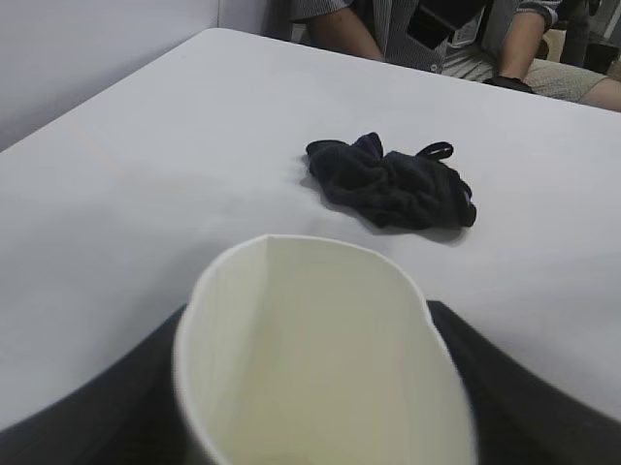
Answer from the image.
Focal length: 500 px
How long would a straight line from the point at (56, 359) to the point at (472, 324) be? Reply in plain English. A string stretched from the point at (56, 359) to the point at (472, 324) would measure 219 mm.
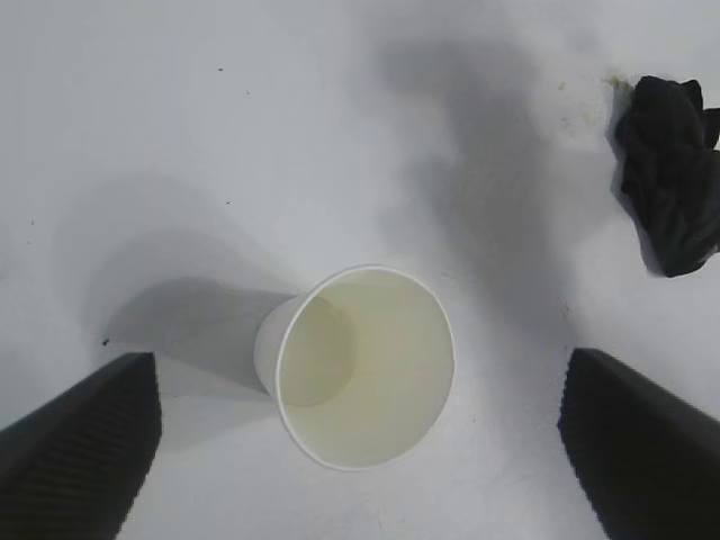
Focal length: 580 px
How long would a straight line from the point at (225, 347) to the point at (216, 151) be? Reply in plain English. A string stretched from the point at (225, 347) to the point at (216, 151) would measure 90 mm.
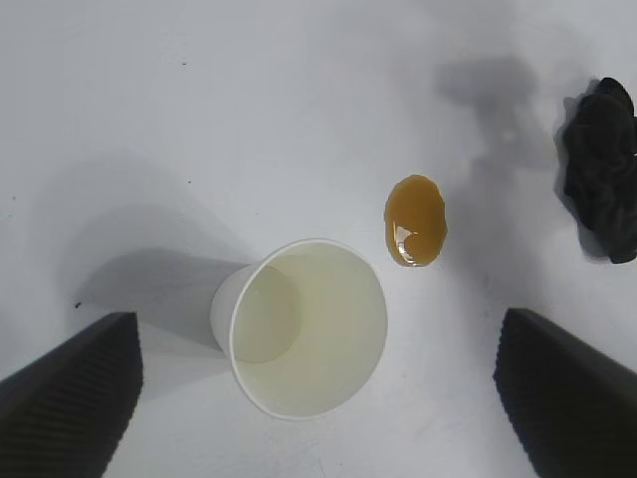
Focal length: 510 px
How long would a straight line from the point at (147, 438) to the point at (192, 311) be? Reply in plain English. A string stretched from the point at (147, 438) to the point at (192, 311) would measure 63 mm.
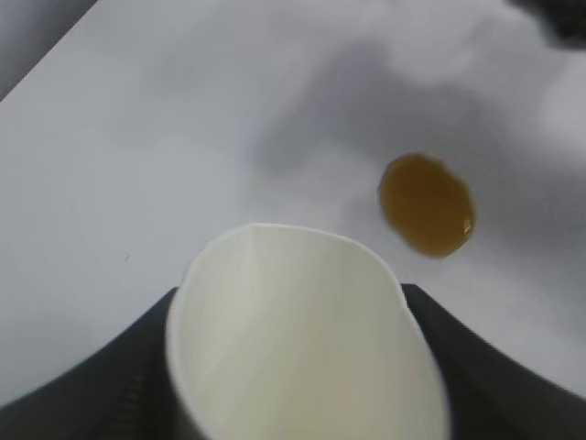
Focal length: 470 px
How long would a straight line from the point at (5, 169) to the point at (316, 116) be? Reply in plain English. A string stretched from the point at (5, 169) to the point at (316, 116) would measure 183 mm.
